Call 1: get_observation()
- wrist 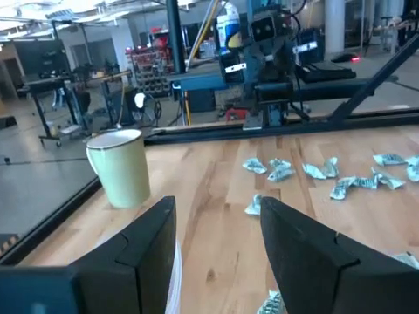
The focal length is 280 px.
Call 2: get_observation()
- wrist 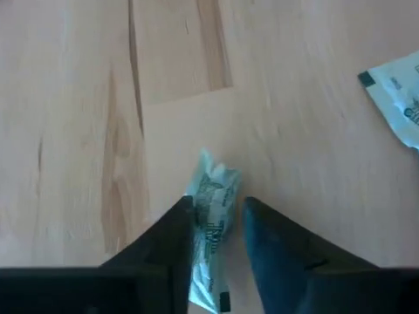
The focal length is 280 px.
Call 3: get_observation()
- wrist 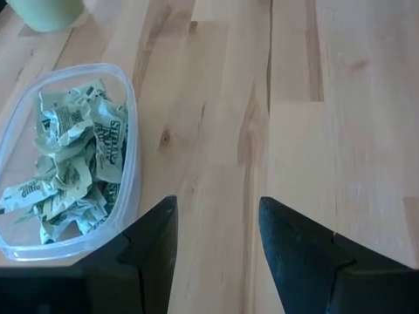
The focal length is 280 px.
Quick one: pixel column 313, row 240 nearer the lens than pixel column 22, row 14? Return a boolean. true
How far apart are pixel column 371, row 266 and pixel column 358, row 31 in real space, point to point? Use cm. About 28.0 cm apart.
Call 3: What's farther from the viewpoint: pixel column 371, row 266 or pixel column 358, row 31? That would be pixel column 358, row 31.
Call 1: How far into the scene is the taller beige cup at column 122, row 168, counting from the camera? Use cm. Its depth is about 38.5 cm.
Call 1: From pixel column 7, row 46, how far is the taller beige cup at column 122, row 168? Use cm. My estimate is 438.9 cm.
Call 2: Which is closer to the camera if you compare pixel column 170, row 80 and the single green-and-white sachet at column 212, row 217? Going with the single green-and-white sachet at column 212, row 217.
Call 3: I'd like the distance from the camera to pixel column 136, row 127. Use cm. Maybe 18.9 cm.
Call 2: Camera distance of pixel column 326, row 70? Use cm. It's about 11.9 cm away.
